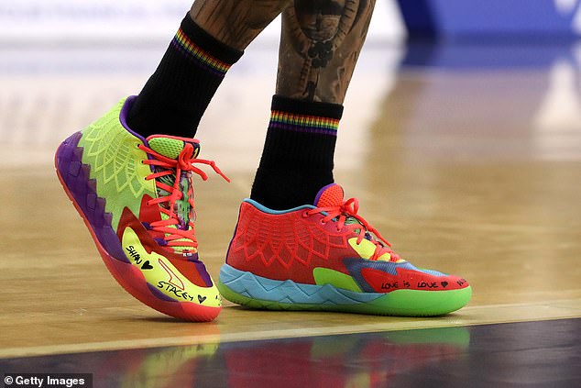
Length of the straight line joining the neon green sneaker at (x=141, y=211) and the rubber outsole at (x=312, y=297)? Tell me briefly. Around 0.26 m.
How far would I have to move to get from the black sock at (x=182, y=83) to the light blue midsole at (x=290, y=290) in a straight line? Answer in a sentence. The distance is about 0.30 m.
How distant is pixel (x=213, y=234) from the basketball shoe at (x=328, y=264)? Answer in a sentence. They're about 0.58 m apart.
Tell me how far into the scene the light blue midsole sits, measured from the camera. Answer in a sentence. I'd estimate 2.44 m.
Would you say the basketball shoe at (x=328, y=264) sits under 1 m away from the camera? no
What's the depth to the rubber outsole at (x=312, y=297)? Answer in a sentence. That's 2.44 m.
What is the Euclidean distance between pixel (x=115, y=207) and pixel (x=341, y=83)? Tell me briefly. Around 0.35 m.
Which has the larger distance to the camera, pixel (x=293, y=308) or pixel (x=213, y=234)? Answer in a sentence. That's pixel (x=213, y=234).
